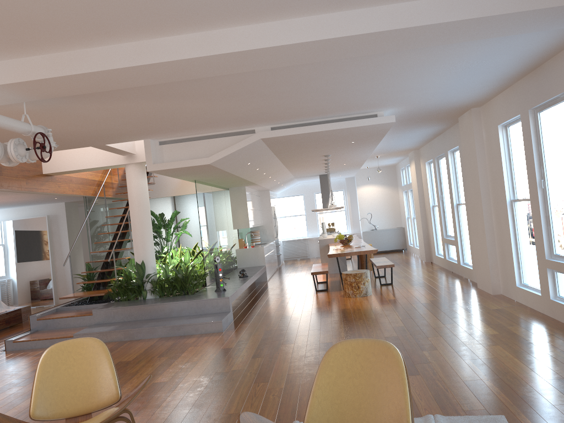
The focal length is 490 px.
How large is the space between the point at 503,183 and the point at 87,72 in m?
5.28

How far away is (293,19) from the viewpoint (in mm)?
3395

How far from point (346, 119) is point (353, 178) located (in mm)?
9700

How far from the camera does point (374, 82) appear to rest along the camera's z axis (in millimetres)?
4996

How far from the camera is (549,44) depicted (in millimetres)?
4342

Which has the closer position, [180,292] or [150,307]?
[150,307]

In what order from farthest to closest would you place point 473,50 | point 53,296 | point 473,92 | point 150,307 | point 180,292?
1. point 53,296
2. point 180,292
3. point 150,307
4. point 473,92
5. point 473,50

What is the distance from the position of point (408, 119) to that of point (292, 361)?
4.26 m

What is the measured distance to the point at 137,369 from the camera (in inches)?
203

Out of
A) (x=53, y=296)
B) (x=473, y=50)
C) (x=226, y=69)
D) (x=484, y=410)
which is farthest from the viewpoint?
(x=53, y=296)

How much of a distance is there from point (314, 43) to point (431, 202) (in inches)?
330

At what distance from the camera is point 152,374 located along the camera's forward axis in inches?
194

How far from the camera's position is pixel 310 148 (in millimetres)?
8154

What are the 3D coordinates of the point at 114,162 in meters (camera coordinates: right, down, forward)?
(-2.72, -0.80, 7.92)

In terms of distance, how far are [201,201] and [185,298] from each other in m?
2.12

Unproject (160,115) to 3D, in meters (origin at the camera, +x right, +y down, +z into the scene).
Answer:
(-1.35, -1.06, 5.41)

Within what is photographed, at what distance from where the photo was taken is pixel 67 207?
11.5 metres

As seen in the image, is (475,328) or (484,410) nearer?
(484,410)

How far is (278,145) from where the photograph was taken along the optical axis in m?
7.39

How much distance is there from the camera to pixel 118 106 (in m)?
4.85

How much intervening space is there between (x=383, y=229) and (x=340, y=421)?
13147 millimetres

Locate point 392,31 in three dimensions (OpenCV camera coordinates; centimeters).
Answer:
(76, -124, 336)

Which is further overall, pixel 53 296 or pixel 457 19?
pixel 53 296
